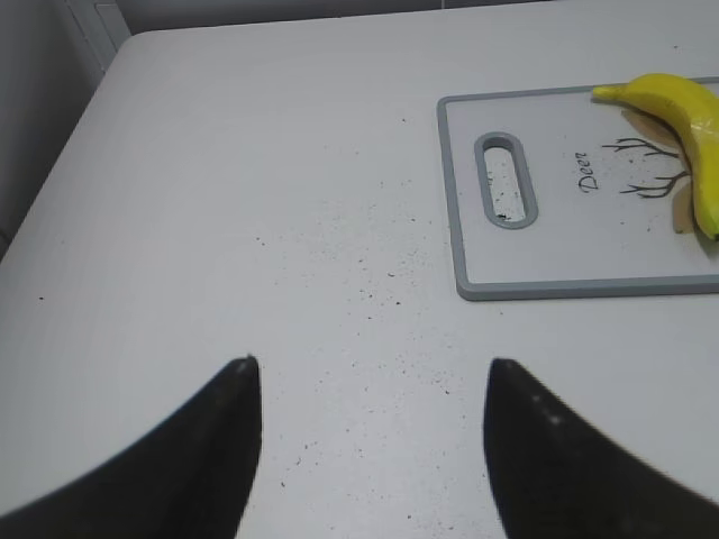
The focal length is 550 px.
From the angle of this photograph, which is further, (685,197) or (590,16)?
(590,16)

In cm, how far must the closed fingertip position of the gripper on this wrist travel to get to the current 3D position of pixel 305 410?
24.5

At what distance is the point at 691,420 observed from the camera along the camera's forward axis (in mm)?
326

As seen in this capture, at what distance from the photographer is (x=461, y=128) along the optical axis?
507 mm

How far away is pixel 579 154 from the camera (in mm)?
471

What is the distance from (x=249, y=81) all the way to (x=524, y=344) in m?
0.40

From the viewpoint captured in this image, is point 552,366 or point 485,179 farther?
point 485,179

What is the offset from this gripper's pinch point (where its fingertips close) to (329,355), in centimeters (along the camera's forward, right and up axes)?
(25.5, -2.4, -3.8)

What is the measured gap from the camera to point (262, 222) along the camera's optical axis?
1.508 ft

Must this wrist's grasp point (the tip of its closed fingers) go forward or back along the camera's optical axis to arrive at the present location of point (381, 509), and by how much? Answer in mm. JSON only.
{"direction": "forward", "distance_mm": 191}

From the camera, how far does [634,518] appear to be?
65mm

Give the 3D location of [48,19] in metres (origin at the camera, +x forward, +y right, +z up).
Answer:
(0.600, -0.338, 0.252)

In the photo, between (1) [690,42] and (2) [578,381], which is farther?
(1) [690,42]

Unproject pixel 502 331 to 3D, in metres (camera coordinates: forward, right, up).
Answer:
(0.375, 0.095, -0.054)

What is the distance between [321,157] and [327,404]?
0.24 m

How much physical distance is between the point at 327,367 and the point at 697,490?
0.730 feet

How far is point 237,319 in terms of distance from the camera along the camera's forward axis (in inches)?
15.77

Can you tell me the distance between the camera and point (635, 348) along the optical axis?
358mm

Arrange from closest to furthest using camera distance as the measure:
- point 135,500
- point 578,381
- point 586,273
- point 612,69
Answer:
point 135,500 < point 578,381 < point 586,273 < point 612,69

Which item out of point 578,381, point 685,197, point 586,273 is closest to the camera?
point 578,381

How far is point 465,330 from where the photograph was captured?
0.38 m

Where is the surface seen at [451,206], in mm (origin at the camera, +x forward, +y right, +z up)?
(450, 72, 38)

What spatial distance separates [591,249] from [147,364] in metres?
0.33

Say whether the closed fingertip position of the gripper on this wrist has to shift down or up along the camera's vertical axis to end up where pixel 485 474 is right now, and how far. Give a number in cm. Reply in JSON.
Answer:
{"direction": "down", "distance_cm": 9.5}

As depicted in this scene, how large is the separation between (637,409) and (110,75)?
0.61 m

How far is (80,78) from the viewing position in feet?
2.15

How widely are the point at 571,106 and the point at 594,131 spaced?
40mm
